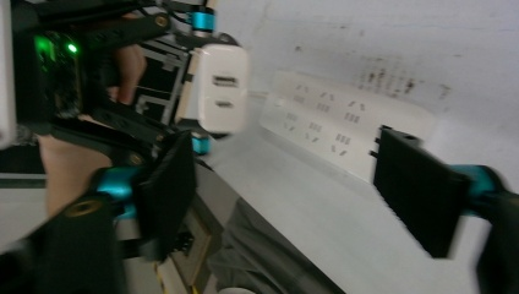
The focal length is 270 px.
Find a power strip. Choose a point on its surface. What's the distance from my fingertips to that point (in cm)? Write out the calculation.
Where the fingertips would meet: at (280, 162), depth ≈ 11.2 cm
Power strip: at (327, 115), depth ≈ 31.8 cm
Forward = object depth − fingertip depth = 31.8 − 11.2 = 20.6 cm
Right of the fingertips ≈ 7.3 cm
Down from the fingertips ≈ -4.3 cm
Distance = √(forward² + right² + down²) = √(20.6² + 7.3² + (-4.3)²) = 22.3 cm
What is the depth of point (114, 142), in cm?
17.2
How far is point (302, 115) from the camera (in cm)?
34.3
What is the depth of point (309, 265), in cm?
43.9
